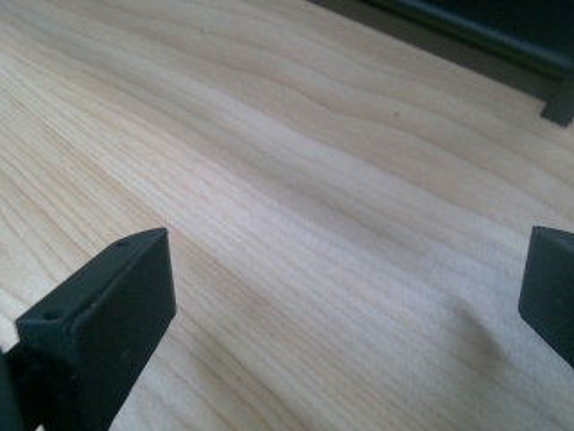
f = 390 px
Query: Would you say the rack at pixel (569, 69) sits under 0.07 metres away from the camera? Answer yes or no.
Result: No.
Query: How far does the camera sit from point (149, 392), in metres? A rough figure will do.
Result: Approximately 0.13 metres.
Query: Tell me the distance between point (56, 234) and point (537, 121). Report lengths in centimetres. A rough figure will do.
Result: Approximately 22 centimetres.
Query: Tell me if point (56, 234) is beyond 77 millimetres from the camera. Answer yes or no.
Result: Yes.
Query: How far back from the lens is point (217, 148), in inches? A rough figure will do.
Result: Approximately 7 inches.
